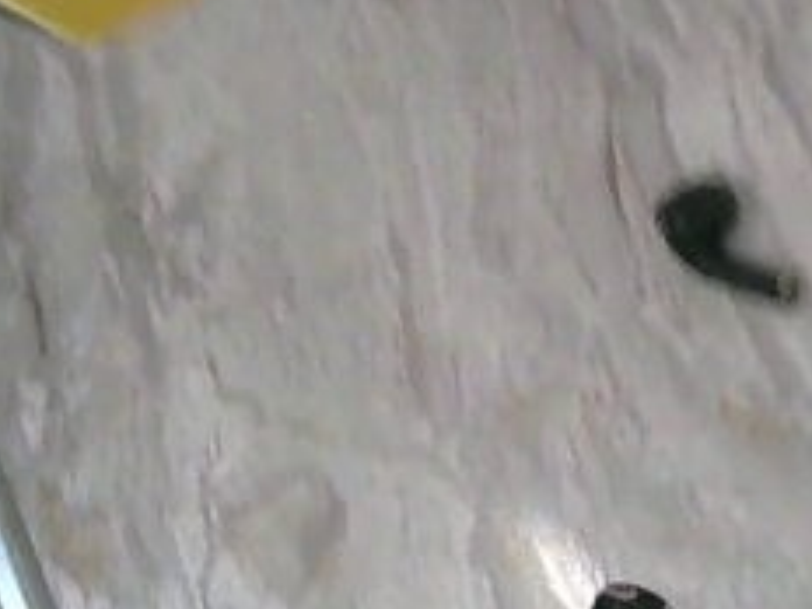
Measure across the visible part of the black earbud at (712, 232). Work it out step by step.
Real size ≈ 2.6 cm
Opposite edges: (678, 186), (759, 295)
Size in the image = √((759 - 678)² + (295 - 186)²) = 136 px
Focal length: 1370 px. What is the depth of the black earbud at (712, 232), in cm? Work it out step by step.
Depth = focal length × real size / size in the image = 1370 × 2.6 / 136 = 26.2 cm
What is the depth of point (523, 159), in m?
0.29
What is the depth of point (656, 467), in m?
0.26
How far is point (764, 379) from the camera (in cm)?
25.0
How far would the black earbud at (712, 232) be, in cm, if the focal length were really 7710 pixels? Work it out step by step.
Depth = focal length × real size / size in the image = 7710 × 2.6 / 136 = 147.4 cm
